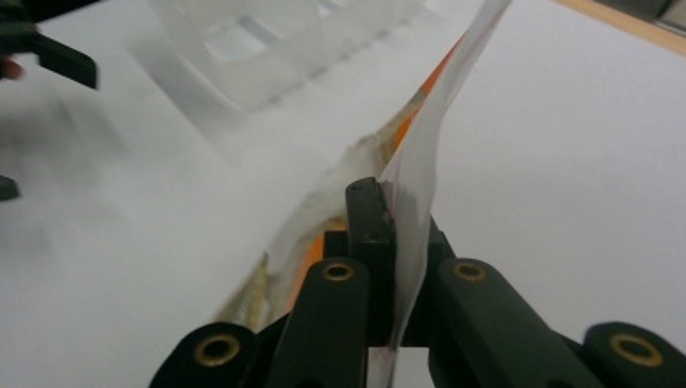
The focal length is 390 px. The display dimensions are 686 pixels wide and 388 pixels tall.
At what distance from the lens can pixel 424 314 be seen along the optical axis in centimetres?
7.7

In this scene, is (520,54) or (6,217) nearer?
(6,217)

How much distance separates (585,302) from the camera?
0.660 feet

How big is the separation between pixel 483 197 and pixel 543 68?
14.2cm

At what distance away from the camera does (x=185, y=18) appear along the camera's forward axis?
0.269 meters

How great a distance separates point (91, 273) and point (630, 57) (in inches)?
16.72

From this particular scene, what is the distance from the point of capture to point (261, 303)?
21.8cm

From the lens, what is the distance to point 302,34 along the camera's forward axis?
276 mm

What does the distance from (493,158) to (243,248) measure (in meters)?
0.174

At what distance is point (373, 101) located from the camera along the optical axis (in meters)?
0.301

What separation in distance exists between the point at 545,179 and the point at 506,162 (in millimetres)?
26

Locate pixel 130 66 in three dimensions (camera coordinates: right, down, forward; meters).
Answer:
(-0.196, -0.117, 0.351)

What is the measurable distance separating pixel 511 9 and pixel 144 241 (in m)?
0.366

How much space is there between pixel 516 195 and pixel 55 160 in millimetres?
333

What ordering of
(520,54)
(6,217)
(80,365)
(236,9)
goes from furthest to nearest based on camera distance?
1. (236,9)
2. (520,54)
3. (6,217)
4. (80,365)

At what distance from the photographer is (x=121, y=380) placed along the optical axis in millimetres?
201

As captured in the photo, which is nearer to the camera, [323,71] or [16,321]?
[16,321]

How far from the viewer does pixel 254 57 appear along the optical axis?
262 mm

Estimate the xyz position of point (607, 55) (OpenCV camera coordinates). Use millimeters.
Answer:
(216, -113, 309)

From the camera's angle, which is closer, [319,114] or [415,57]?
[319,114]

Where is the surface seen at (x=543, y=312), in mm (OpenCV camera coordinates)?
(104, 62, 200)

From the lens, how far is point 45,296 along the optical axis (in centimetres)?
23.1

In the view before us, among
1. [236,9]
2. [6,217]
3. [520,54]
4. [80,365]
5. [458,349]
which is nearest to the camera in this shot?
[458,349]
